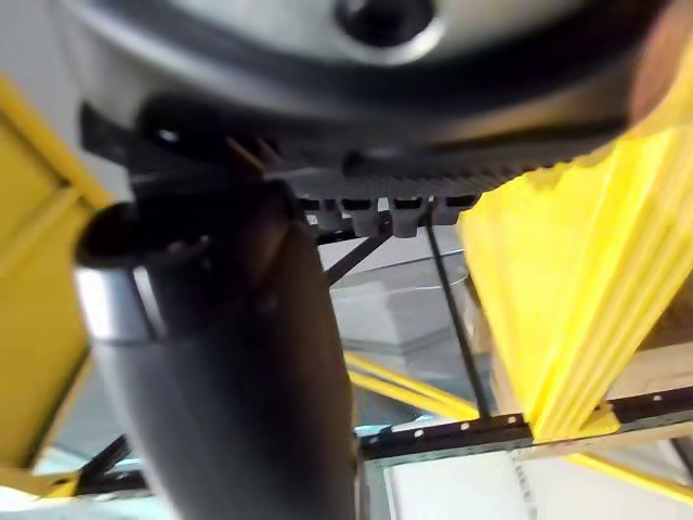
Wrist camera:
depth of the spot at (436, 90)
Tell me briefly.
Approximately 5 cm.
How far are the spot at (602, 160) and the spot at (513, 108) from each other? Tell me briefly.
Estimated: 12 cm.
Say the depth of the spot at (602, 160). Tell me briefly.
It's about 15 cm away.
